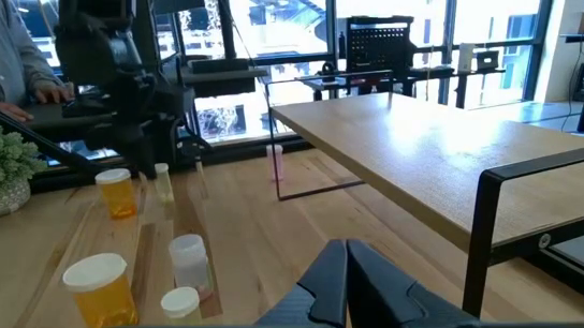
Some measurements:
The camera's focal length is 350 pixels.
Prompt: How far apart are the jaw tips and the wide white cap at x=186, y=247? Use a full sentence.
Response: Measured from the fingertips, the wide white cap at x=186, y=247 is 25.5 centimetres away.

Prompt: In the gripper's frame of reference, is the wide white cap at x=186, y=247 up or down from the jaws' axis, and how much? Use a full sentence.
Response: The TCP, moving up or down in the gripper's own frame to center on the wide white cap at x=186, y=247, needs to go 10.5 centimetres down.

